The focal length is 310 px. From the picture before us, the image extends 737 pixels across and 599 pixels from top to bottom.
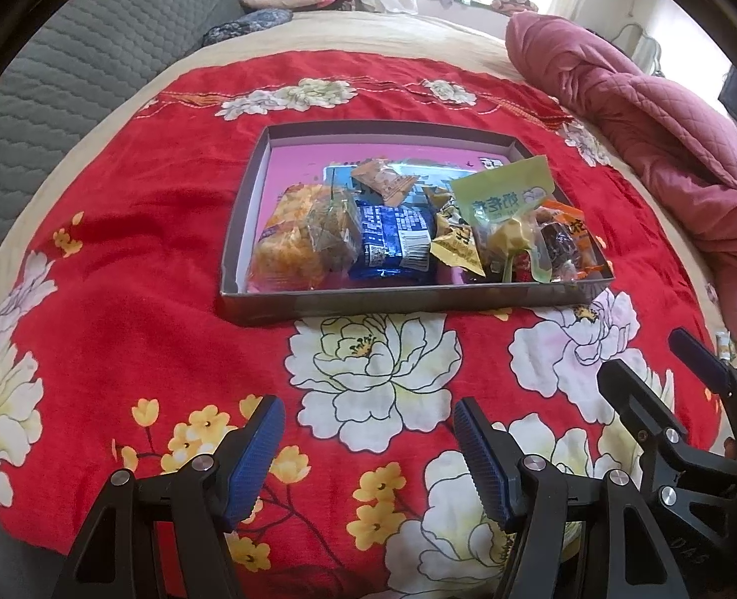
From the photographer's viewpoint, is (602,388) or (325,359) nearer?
(602,388)

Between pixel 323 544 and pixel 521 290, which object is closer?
pixel 323 544

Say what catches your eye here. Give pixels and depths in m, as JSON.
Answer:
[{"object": "yellow packet", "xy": [455, 250], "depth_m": 0.188}, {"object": "pale green bag", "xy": [504, 195], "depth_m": 0.206}, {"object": "shallow grey box", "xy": [328, 305], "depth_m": 0.183}, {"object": "orange-yellow bag", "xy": [290, 240], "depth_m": 0.190}, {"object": "blue packet", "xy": [396, 238], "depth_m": 0.205}, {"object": "red flowered cloth", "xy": [144, 258], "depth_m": 0.216}]

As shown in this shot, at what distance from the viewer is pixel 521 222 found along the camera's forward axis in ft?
0.623

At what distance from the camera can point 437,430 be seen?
164mm

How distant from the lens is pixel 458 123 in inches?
14.18

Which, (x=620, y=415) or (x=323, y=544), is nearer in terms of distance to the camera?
(x=620, y=415)

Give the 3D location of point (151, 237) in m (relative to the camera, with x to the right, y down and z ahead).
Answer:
(-0.198, -0.060, 0.227)

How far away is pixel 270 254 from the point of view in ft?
0.615

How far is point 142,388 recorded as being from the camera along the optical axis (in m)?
0.146

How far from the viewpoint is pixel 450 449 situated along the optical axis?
6.14 inches

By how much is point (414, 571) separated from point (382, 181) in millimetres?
267

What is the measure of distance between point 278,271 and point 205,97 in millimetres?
432

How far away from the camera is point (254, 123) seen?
329 millimetres

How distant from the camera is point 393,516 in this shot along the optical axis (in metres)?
0.128

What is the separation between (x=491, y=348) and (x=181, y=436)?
0.200 metres

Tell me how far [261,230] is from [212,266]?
4.9 centimetres

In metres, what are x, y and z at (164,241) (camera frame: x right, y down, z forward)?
(-0.179, -0.054, 0.225)
